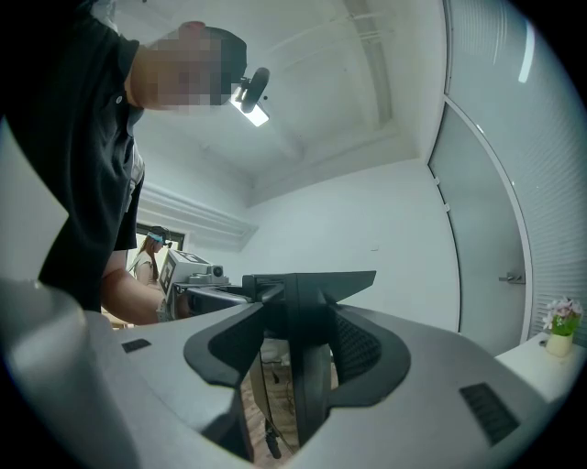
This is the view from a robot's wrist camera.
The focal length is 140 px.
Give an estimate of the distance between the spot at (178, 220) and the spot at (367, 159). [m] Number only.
3.08
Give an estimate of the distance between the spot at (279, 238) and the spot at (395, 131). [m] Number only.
2.70
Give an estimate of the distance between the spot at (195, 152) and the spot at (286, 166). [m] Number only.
1.77
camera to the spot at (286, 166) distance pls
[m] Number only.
2.68
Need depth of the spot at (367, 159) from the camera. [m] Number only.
1.86
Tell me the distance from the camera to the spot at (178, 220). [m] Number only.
1.78
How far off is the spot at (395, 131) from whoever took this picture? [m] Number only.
1.68
